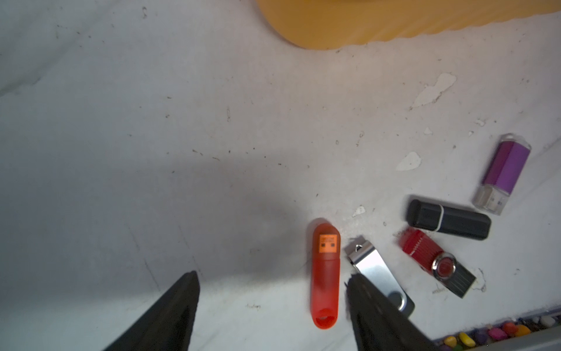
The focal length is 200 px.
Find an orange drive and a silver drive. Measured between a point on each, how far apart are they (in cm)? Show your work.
Orange drive: pixel (324, 274), depth ≈ 12.2 cm
Silver drive: pixel (370, 264), depth ≈ 12.9 cm
Gap in the image plane ≈ 3.2 cm
Depth gap = 12.9 − 12.2 = 0.7 cm
Total distance = √(gap in the image plane² + depth gap²) = √(3.2² + 0.7²) = 3.3 cm
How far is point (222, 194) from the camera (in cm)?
12.3
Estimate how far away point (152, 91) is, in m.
0.115
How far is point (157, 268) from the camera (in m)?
0.123
